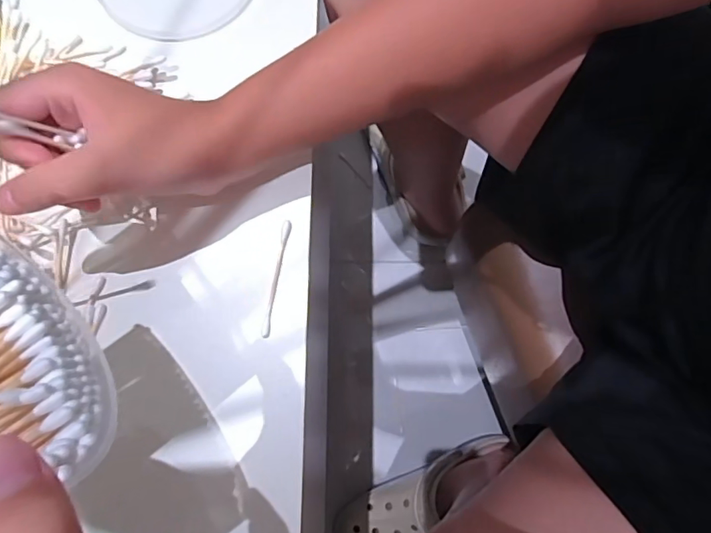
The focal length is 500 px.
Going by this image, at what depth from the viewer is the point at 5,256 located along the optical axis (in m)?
0.185

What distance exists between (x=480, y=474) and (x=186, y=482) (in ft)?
1.071

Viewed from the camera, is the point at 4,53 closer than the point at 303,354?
No

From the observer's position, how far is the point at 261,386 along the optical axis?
28.7cm

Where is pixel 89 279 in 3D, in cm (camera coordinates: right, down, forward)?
(-15.9, 0.7, 30.0)

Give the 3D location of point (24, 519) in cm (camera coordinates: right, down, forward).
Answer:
(-6.7, 5.1, 10.4)

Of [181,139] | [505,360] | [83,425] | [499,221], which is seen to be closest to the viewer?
[83,425]

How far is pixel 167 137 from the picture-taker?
24.0cm

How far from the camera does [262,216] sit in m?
0.308

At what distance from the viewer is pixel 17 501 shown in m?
0.105

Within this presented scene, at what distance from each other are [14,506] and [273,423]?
0.185 meters

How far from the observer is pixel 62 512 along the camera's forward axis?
0.360 feet

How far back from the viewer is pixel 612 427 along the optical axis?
0.965 ft

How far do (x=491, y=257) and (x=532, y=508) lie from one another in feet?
0.806

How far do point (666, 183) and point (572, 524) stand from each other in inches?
8.11

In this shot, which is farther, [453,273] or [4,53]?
[453,273]

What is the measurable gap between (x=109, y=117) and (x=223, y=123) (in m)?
0.051

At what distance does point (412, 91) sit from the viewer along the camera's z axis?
0.834ft

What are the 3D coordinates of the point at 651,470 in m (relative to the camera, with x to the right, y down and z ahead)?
(0.162, 0.111, 0.272)

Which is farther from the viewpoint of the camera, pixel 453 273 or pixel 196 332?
pixel 453 273

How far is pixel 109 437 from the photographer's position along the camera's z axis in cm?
16.7

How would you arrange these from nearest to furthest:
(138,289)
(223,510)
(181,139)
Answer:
(181,139), (223,510), (138,289)

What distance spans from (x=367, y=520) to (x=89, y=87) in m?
0.506
